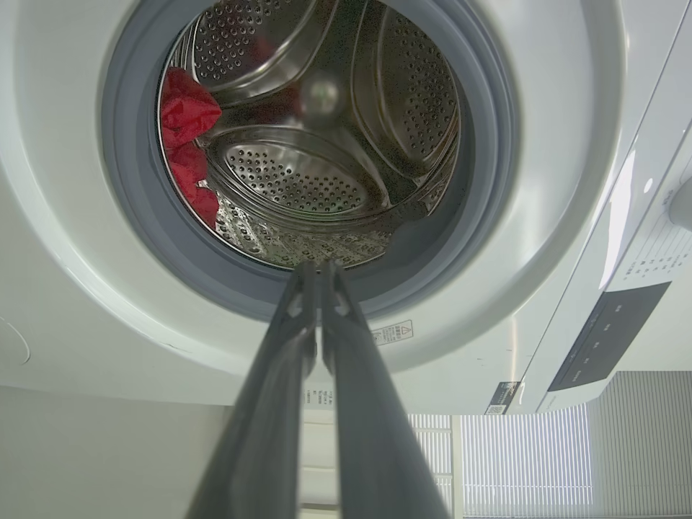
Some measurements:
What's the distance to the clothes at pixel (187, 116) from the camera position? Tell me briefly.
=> About 43.9 centimetres.
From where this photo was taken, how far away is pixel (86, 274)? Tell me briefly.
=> Looks like 35.1 centimetres.
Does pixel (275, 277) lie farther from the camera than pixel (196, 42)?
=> No
